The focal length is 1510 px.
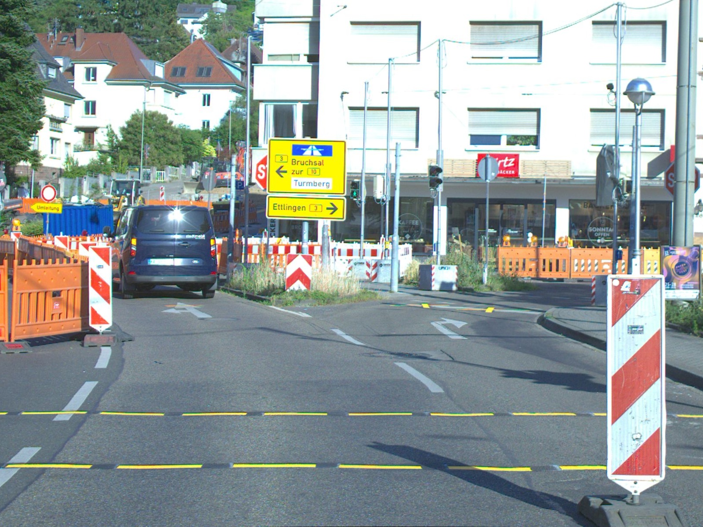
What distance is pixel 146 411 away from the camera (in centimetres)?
1268

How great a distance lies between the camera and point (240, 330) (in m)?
22.4

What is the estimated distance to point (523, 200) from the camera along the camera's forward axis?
5193 centimetres

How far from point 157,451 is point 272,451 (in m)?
0.77

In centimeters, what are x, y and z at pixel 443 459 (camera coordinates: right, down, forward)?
(61, 129, 996)

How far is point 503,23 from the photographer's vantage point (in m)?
52.1

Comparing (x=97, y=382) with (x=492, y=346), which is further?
(x=492, y=346)

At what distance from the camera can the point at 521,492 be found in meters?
8.95

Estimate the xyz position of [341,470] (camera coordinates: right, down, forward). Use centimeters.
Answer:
(-6, 129, 942)

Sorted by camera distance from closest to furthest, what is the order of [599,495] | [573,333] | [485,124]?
[599,495] → [573,333] → [485,124]

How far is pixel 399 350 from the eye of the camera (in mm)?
19148

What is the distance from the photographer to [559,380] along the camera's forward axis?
15.1 meters

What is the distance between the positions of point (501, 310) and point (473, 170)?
22.6 m

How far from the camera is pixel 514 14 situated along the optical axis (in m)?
51.8

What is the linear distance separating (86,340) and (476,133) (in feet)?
110

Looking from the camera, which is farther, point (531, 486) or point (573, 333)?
point (573, 333)

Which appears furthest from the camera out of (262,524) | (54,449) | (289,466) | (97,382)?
(97,382)

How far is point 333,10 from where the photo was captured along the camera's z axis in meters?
53.5

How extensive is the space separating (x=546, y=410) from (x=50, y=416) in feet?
13.5

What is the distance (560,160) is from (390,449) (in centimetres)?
4071

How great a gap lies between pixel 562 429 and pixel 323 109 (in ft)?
153

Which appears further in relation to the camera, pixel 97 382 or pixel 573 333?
pixel 573 333

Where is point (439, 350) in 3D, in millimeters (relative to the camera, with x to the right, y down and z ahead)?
(1109, 1097, 19067)
